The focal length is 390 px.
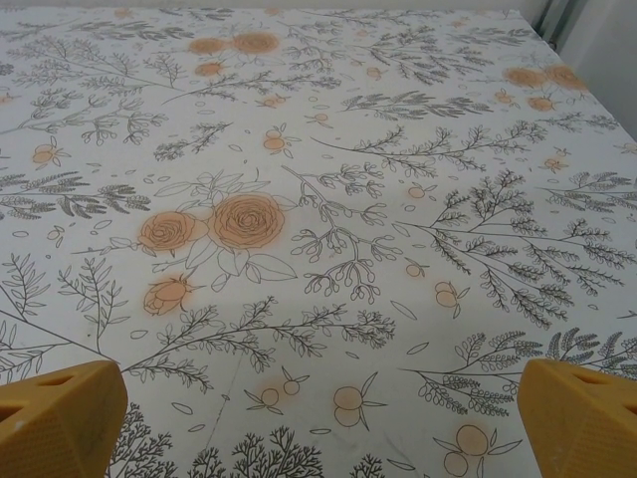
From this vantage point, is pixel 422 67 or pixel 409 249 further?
pixel 422 67

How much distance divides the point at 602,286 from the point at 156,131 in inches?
10.56

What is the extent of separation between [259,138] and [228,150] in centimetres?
2.2

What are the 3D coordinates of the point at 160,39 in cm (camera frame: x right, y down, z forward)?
(-13.6, -17.0, 33.3)

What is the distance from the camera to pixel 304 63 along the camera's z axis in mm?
315

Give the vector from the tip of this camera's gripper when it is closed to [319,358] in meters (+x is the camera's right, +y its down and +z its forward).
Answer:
(0.000, 0.016, 0.069)

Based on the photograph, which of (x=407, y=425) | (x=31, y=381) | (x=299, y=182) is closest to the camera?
(x=31, y=381)

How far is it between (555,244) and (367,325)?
4.49 inches

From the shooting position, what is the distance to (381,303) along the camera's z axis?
0.180 metres

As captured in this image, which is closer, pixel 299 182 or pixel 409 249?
pixel 409 249

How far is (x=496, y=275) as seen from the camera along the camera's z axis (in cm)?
19.2

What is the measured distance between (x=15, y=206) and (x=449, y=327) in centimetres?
23.1

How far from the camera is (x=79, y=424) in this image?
0.078 metres

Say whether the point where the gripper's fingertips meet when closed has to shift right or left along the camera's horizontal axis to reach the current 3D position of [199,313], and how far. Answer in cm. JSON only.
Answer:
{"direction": "left", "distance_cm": 5.4}

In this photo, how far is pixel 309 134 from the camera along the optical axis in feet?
0.840

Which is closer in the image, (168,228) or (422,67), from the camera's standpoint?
(168,228)

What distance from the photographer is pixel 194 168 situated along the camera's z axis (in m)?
0.232

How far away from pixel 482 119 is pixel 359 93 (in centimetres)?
8.9

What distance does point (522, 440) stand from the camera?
14.5 cm

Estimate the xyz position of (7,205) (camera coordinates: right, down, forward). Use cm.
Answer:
(-16.8, -1.7, 20.9)

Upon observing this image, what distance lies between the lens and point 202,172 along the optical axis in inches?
9.06

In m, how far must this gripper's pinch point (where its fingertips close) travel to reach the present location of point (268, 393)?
0.068

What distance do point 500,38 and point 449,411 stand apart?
344 mm

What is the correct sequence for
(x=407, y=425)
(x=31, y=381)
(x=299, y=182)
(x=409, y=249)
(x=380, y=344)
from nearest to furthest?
(x=31, y=381) → (x=407, y=425) → (x=380, y=344) → (x=409, y=249) → (x=299, y=182)

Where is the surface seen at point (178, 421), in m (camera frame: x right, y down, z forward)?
(-0.053, 0.068, 0.145)

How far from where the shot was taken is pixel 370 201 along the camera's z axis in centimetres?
22.0

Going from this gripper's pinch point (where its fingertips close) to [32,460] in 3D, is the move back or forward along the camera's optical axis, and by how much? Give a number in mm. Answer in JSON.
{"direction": "back", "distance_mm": 27}
